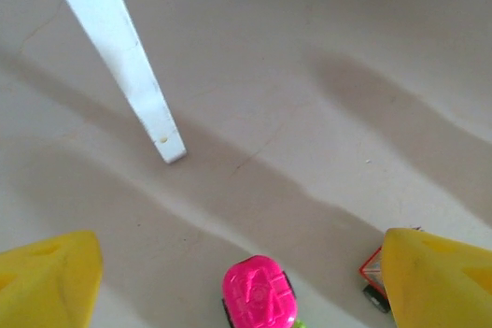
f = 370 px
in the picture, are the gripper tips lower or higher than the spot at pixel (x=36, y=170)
Lower

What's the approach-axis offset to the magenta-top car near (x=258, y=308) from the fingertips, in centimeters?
2 cm

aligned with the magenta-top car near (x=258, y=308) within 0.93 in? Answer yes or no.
No

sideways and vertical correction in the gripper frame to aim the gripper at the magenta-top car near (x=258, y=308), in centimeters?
Right by 1 cm, down by 5 cm

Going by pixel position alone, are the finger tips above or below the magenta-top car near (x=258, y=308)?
Above

